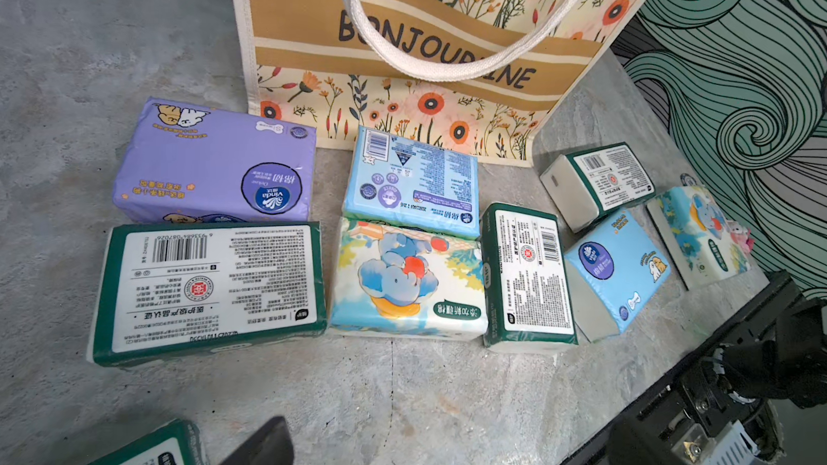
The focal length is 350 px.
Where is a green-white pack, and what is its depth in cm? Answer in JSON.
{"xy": [215, 287], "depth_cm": 24.7}
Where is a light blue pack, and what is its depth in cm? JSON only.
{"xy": [414, 182], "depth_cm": 34.4}
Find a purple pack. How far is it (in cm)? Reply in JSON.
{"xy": [212, 165], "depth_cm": 28.1}
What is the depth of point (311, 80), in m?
0.34
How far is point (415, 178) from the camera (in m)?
0.35
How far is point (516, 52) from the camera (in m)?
0.31
